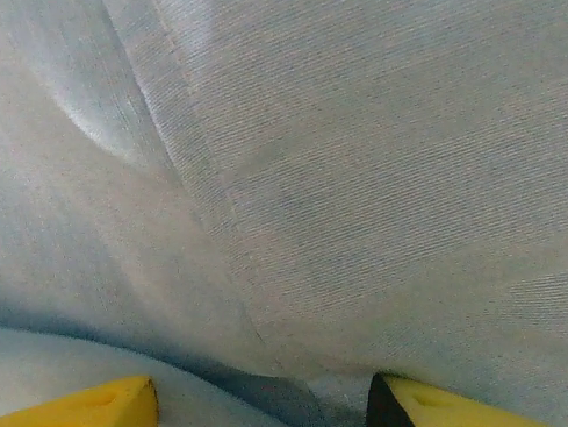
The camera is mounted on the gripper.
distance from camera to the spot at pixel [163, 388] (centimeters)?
9.5 cm
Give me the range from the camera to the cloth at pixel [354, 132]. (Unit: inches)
3.4 in
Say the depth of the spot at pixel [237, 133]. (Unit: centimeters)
9.0 cm
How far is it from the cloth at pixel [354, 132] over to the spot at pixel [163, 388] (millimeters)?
66 mm
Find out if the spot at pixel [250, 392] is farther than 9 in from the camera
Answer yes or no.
No
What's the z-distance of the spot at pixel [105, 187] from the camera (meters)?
0.103 m
